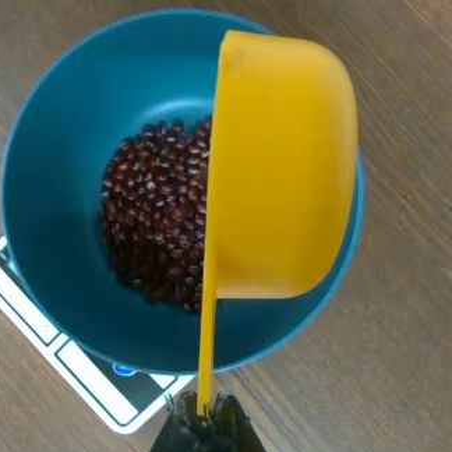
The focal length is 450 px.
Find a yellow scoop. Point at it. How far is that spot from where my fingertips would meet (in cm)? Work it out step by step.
Where the fingertips would meet: pixel (212, 416), depth ≈ 9.5 cm
Yellow scoop: pixel (283, 127), depth ≈ 9.4 cm
Forward = object depth − fingertip depth = 9.4 − 9.5 = -0.1 cm
Right of the fingertips ≈ 1.5 cm
Down from the fingertips ≈ -6.0 cm
Straight-line distance = √(forward² + right² + down²) = √((-0.1)² + 1.5² + (-6.0)²) = 6.2 cm
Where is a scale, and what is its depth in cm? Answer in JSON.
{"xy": [126, 395], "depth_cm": 29.5}
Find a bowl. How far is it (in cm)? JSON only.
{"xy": [131, 78], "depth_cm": 24.2}
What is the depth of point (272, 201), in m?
0.095
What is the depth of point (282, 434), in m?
0.305
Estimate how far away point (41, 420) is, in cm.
31.8
